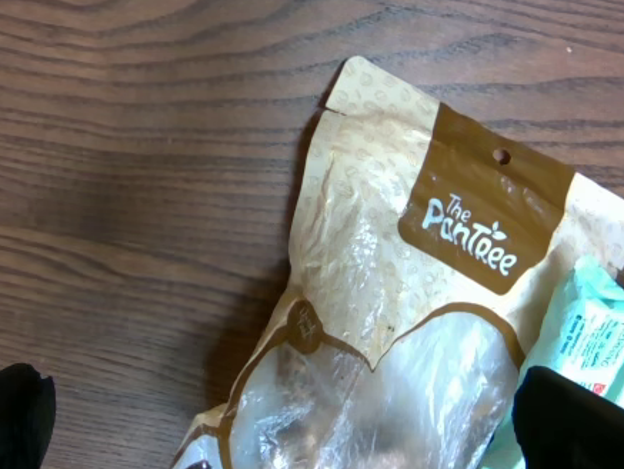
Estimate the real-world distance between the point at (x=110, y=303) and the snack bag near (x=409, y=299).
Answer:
13.3cm.
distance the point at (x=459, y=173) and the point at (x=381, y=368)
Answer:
8.3cm.
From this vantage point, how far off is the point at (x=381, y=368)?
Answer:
18.7cm.
